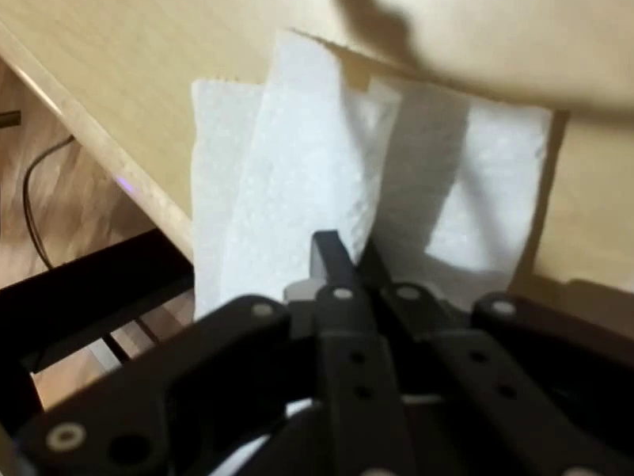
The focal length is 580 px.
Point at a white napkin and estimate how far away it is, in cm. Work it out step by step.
Location: (299, 175)
Opposite edges: (192, 177), (541, 164)
Size in the image = √((541 - 192)² + (177 - 164)²) = 349 px
Actual size ≈ 10.6 cm
Distance from the camera = focal length · actual size / size in the image = 580 · 10.6 / 349 = 17.6 cm
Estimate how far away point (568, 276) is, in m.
0.140
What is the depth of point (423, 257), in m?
0.162
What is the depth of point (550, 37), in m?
0.129
